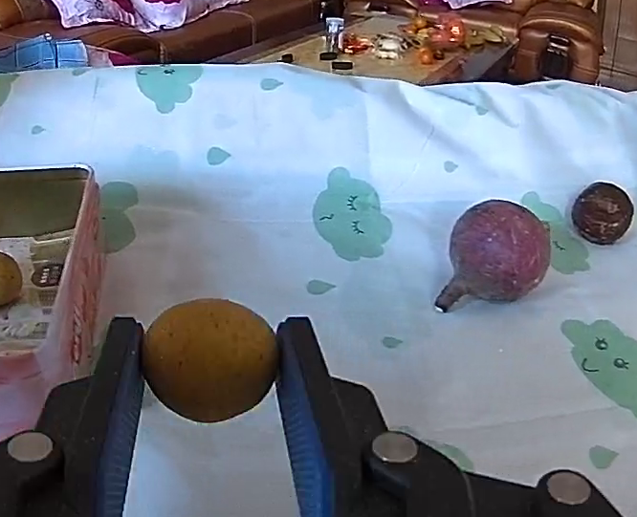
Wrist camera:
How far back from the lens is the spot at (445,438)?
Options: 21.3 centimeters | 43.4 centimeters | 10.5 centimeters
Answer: 21.3 centimeters
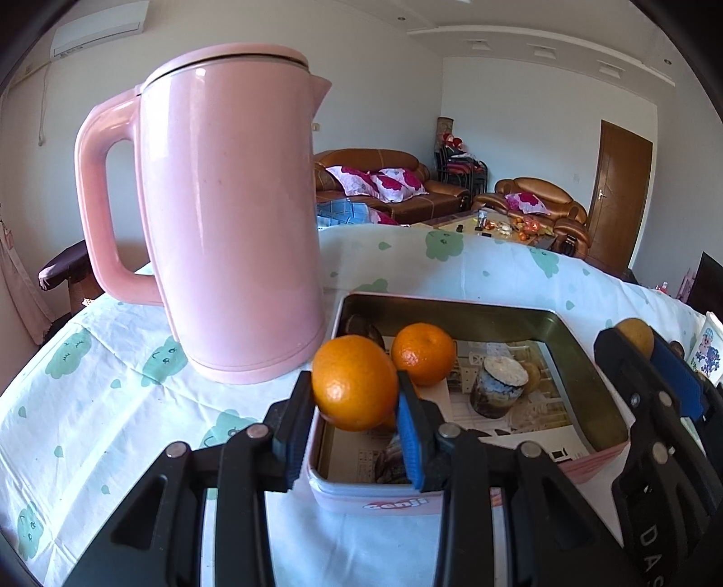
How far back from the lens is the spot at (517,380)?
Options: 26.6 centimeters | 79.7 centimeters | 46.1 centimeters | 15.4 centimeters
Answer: 15.4 centimeters
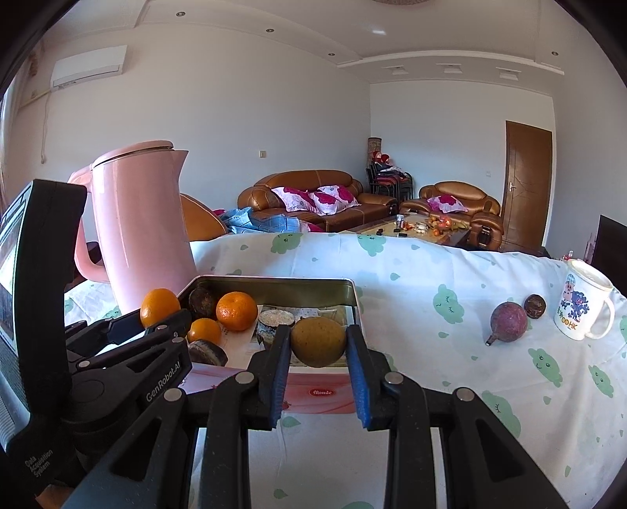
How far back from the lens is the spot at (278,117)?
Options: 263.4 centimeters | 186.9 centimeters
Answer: 263.4 centimeters
